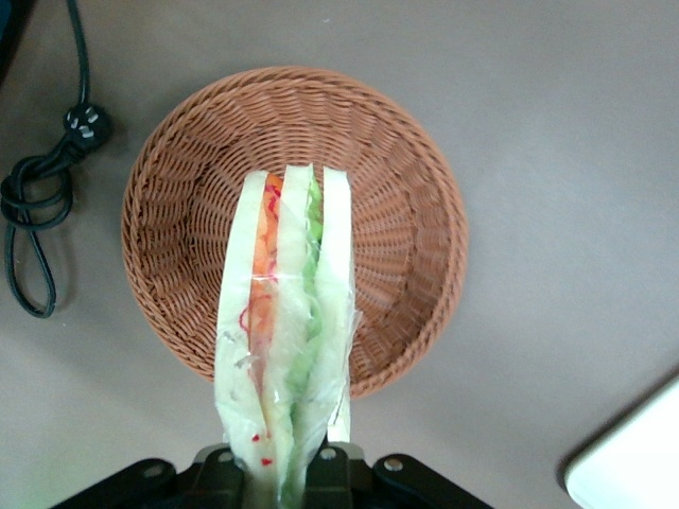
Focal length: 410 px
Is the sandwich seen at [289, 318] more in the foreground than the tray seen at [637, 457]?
yes
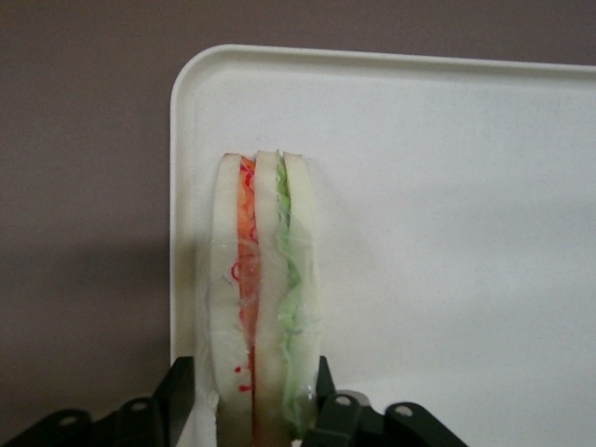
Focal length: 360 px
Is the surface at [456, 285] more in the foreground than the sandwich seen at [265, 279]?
no
